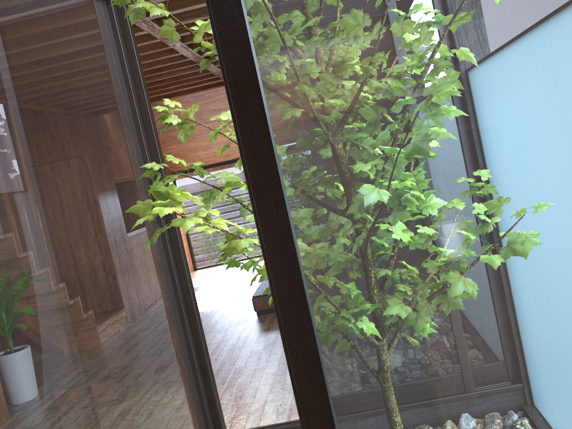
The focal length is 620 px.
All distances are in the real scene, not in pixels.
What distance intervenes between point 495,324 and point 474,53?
406 mm

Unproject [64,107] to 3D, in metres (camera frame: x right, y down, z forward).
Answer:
(-0.80, -0.39, 2.24)

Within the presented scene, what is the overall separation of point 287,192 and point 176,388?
2097mm

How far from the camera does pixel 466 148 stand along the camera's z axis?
91 cm

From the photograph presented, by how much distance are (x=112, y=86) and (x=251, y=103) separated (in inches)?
80.9

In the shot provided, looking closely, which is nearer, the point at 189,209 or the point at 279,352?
the point at 279,352

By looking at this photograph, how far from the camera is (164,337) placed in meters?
2.79

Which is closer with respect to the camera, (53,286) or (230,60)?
(230,60)

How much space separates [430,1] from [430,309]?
0.46 meters

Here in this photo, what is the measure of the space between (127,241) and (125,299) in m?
0.27

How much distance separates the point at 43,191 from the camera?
6.43 feet

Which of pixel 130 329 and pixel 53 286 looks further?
pixel 130 329

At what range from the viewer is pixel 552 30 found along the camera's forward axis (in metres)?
0.88

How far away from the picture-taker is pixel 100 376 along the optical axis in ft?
6.85

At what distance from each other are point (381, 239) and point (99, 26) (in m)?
2.28

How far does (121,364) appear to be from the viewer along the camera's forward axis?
227cm

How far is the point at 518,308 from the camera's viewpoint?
3.02 ft

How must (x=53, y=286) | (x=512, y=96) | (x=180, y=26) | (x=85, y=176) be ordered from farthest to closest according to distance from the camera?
(x=180, y=26) → (x=85, y=176) → (x=53, y=286) → (x=512, y=96)

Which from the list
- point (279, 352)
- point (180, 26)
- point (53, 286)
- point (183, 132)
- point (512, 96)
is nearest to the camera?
point (512, 96)

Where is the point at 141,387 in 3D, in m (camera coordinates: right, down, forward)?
(-0.56, 0.67, 2.41)

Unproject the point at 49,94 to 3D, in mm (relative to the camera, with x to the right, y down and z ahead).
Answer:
(-821, -419, 2147)

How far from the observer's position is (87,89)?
249cm

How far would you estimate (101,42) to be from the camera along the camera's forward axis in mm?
2757
